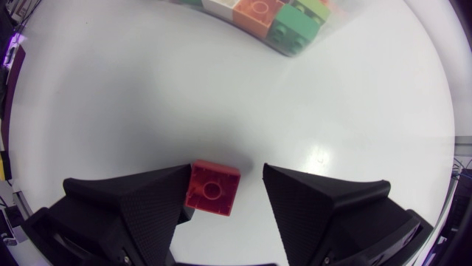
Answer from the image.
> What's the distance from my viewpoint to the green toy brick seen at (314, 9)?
It's 9.6 cm away.
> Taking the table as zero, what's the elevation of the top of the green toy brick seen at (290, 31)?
It reaches 3.6 cm.
